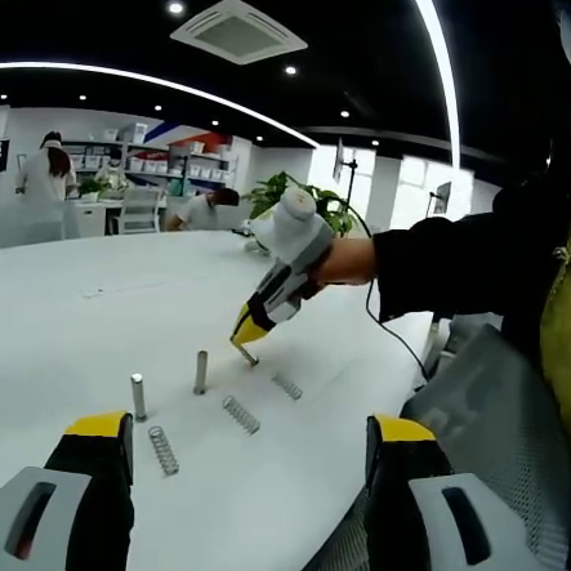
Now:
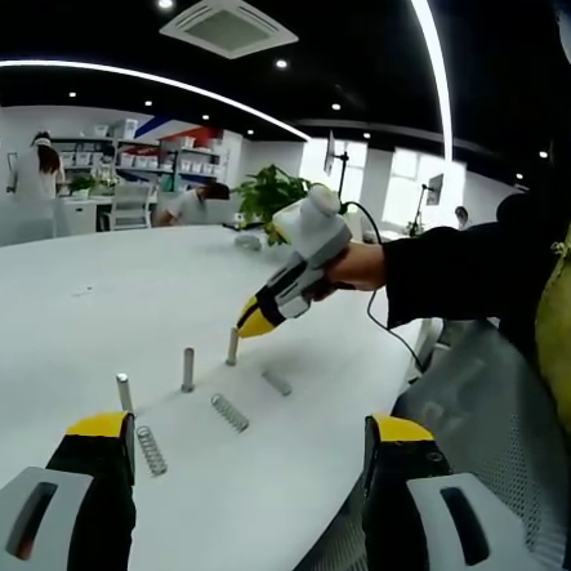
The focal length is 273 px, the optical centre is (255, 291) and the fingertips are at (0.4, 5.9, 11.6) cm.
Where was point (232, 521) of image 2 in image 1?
[241, 521]
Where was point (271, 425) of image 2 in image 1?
[280, 428]
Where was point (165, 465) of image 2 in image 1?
[177, 465]
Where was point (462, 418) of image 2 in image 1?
[466, 425]
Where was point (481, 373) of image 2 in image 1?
[486, 378]
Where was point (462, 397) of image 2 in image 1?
[466, 403]
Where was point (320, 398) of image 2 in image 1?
[328, 401]
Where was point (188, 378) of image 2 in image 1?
[201, 380]
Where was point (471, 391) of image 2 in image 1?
[476, 394]
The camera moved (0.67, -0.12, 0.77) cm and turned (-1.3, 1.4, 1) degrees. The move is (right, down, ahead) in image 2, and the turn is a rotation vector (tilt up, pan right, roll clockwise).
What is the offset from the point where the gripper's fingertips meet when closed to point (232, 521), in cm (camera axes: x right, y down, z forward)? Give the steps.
Match in image 1: (241, 521)
Lens distortion: too large to triangulate
Depth ≈ 16.5 cm
Right of the camera ≈ -1.9 cm
Down from the camera ≈ 18.8 cm
Offset = (right, down, depth) - fingertips = (-1.9, 18.8, 16.5) - (0.4, 5.9, 11.6) = (-2.3, 12.9, 4.9) cm
Would closing now pinch that exact spot? no
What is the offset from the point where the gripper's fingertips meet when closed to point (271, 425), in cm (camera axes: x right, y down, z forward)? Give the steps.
Match in image 1: (280, 428)
Lens distortion: too large to triangulate
Depth ≈ 28.0 cm
Right of the camera ≈ 1.8 cm
Down from the camera ≈ 15.0 cm
Offset = (right, down, depth) - fingertips = (1.8, 15.0, 28.0) - (0.4, 5.9, 11.6) = (1.4, 9.1, 16.4) cm
Would closing now pinch that exact spot? no
